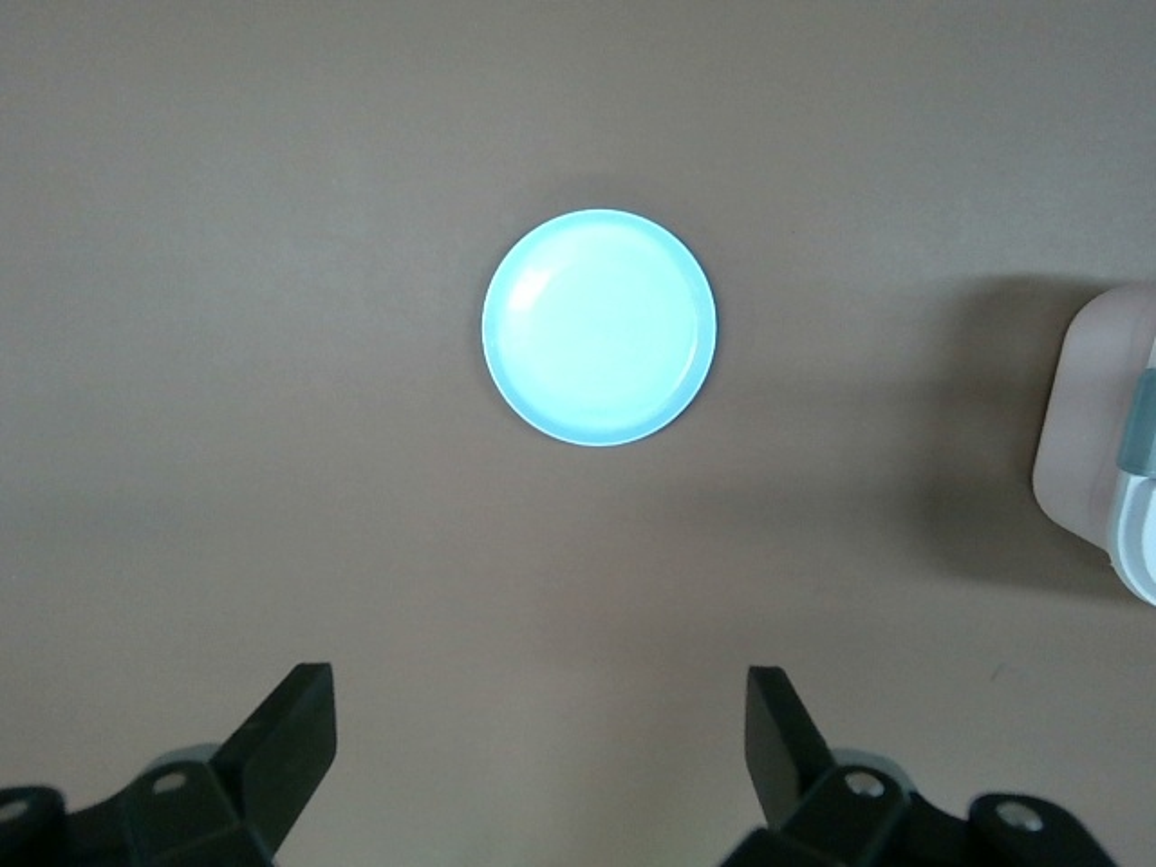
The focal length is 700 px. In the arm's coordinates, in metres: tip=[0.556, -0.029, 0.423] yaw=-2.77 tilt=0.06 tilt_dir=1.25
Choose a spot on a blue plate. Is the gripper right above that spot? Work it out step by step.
Blue plate: at (600, 326)
Spot straight below the gripper: (590, 448)
Error right in the image ≈ 0.011 m
Error up in the image ≈ 0.101 m
Image right, in the arm's axes = (cos(yaw), sin(yaw)) = (cos(-2.77), sin(-2.77)) = (-0.932, -0.363)
Image up, in the arm's axes = (-sin(yaw), cos(yaw)) = (0.363, -0.932)
Move = error right × image right + error up × image up = 0.011 × (-0.932, -0.363) + 0.101 × (0.363, -0.932) = (0.026, -0.098) m
Target = tip + move = (0.556, -0.029) + (0.026, -0.098) = (0.582, -0.127) m
Length of the move = √(0.026² + (-0.098)²) = 0.101 m
Lined up (within 0.02 m)? 0.101 ≥ 0.02, so no
